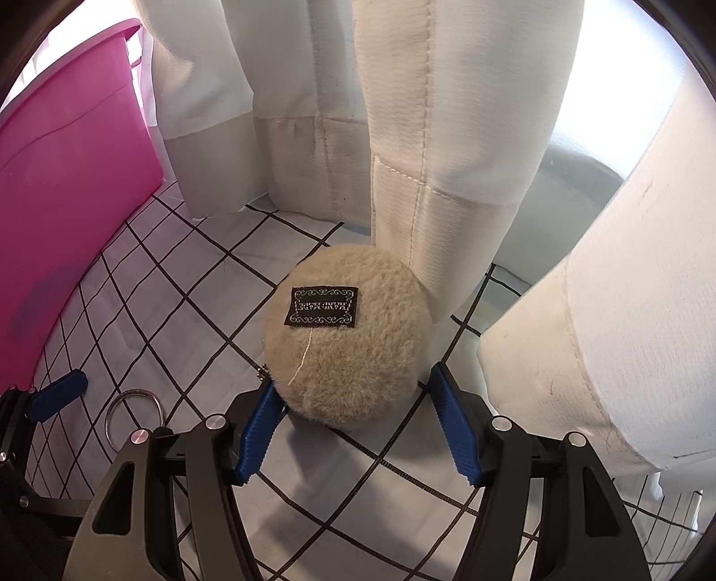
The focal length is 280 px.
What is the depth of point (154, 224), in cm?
18.3
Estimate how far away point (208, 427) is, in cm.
6.9
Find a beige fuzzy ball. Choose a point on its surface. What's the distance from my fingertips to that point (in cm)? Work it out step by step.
Where the fingertips would meet: at (361, 381), depth ≈ 12.9 cm
Beige fuzzy ball: at (354, 374), depth ≈ 8.4 cm
Forward = object depth - fingertip depth = 8.4 - 12.9 = -4.5 cm
Right of the fingertips ≈ -0.3 cm
Down from the fingertips ≈ -1.5 cm
Distance = sqrt(forward^2 + right^2 + down^2) = sqrt((-4.5)^2 + (-0.3)^2 + (-1.5)^2) = 4.8 cm
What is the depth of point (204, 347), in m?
0.131
